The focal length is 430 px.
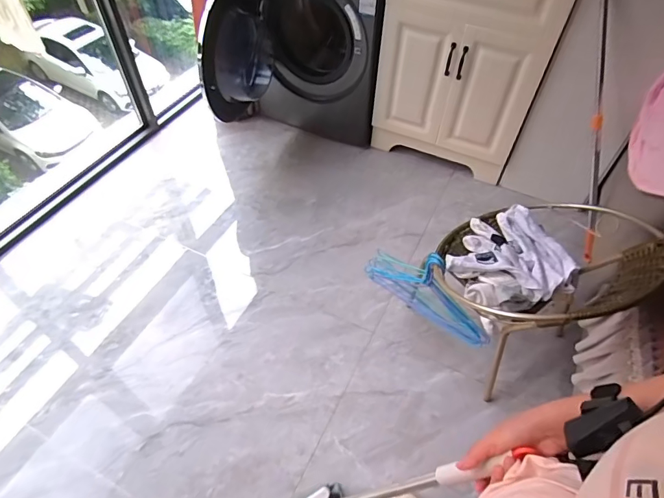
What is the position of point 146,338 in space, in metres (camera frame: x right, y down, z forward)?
(-0.610, 0.294, 1.420)

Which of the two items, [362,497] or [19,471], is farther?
[19,471]

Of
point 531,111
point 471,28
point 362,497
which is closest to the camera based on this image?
point 362,497

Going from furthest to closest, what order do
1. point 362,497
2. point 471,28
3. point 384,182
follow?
point 384,182
point 471,28
point 362,497

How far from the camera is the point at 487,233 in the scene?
1.268 meters

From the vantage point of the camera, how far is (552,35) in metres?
1.371

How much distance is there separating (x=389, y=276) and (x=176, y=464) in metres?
0.806

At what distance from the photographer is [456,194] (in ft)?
5.923

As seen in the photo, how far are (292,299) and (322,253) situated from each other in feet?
0.763

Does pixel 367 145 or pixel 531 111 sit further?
pixel 367 145

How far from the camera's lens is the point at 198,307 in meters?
1.507

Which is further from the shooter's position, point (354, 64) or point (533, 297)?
point (354, 64)

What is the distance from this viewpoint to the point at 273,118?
83.70 inches

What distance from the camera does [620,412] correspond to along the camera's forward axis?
1.270ft

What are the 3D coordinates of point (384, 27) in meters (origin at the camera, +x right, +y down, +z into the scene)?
(0.200, -0.838, 1.631)

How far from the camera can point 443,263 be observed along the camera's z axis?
1189mm

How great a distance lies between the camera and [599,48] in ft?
4.770

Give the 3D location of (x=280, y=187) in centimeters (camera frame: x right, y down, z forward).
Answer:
(-22.4, -26.8, 186.9)

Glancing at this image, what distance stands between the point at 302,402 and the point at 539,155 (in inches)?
52.31

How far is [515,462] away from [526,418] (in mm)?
47

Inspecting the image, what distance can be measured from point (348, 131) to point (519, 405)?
4.411 ft

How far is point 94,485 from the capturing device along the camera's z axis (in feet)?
3.761

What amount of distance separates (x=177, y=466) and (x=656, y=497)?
1.225 metres
